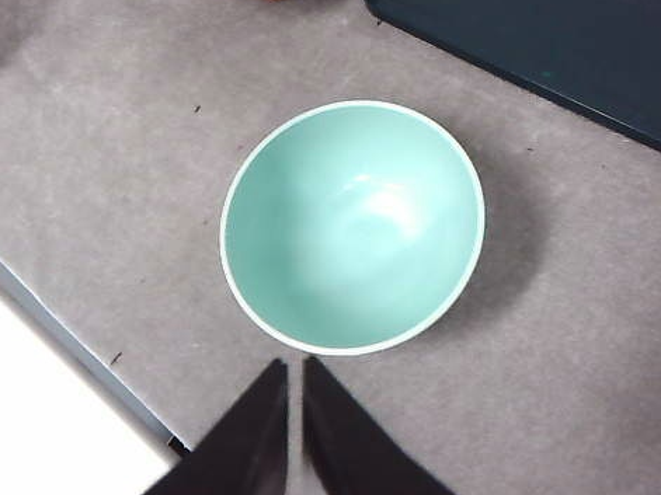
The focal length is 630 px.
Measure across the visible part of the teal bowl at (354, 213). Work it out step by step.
Physical span: about 12.2 cm
Opposite edges: (221, 227), (483, 227)
Span in pixels = 483 - 221 = 262 px
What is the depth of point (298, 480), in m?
0.305
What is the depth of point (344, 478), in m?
0.079
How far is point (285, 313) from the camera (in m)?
0.306
